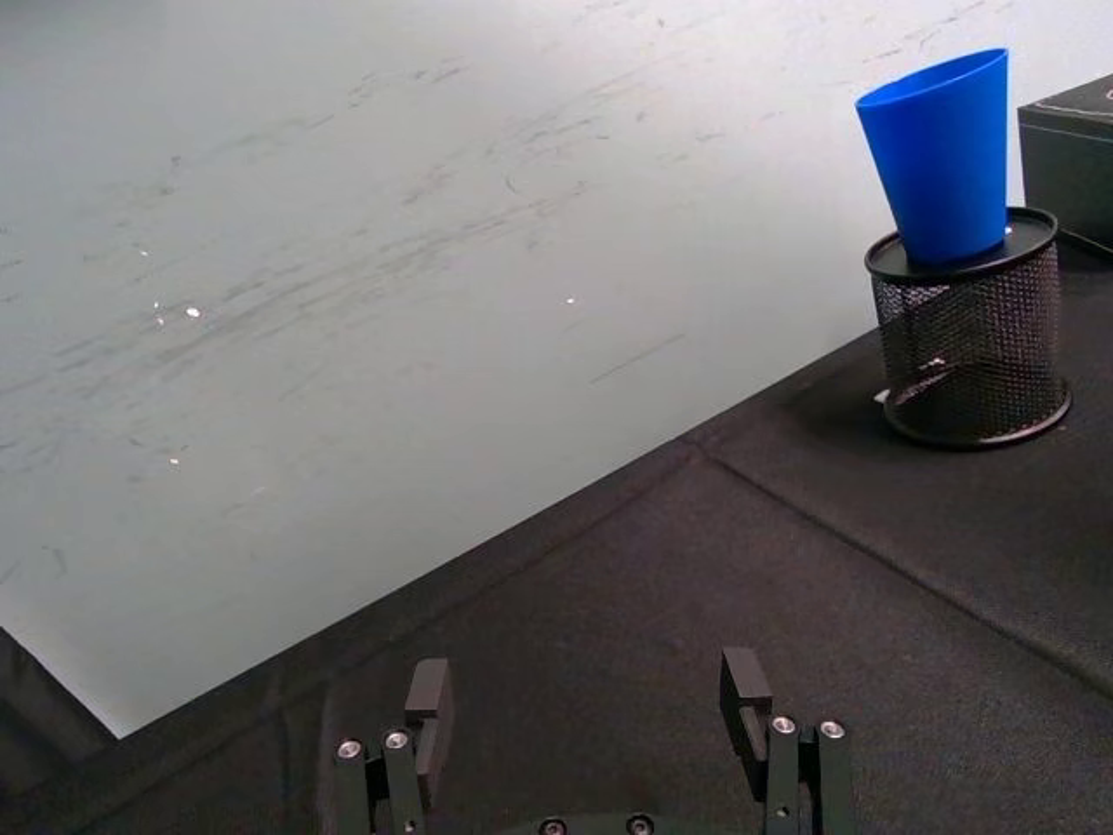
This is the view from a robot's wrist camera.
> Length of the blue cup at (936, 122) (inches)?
3.6 in or so.
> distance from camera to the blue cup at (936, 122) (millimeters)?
About 294 mm from the camera.
